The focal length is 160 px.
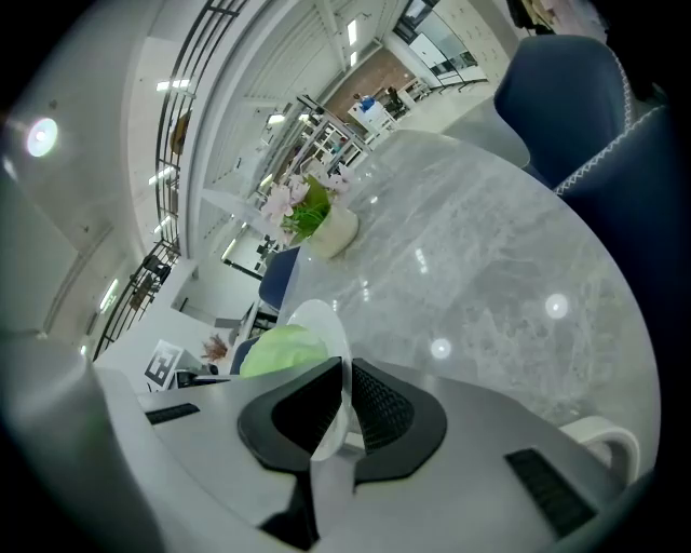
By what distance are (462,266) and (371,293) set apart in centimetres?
12.6

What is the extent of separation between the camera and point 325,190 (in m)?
0.306

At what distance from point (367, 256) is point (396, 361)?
0.181 metres

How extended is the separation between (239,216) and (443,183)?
3332mm

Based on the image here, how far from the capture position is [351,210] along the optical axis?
0.454m

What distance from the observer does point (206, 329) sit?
2.073 metres

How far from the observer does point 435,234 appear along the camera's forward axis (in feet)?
0.616

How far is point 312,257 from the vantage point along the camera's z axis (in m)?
0.537

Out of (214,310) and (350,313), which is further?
(214,310)

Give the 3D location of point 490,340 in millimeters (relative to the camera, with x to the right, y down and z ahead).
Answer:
(113, 48, 100)

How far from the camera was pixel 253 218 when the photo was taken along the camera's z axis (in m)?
2.646

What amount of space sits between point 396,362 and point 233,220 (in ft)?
22.095

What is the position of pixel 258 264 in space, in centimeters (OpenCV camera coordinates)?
(-404.5, -74.3, 690.2)

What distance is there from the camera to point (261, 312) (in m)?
1.278

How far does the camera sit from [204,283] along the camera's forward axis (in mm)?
4232

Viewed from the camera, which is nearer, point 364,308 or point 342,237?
point 364,308

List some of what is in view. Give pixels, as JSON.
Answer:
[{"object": "cabbage", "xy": [284, 351]}, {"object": "plate", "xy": [323, 323]}]

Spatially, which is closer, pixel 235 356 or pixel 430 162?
pixel 430 162
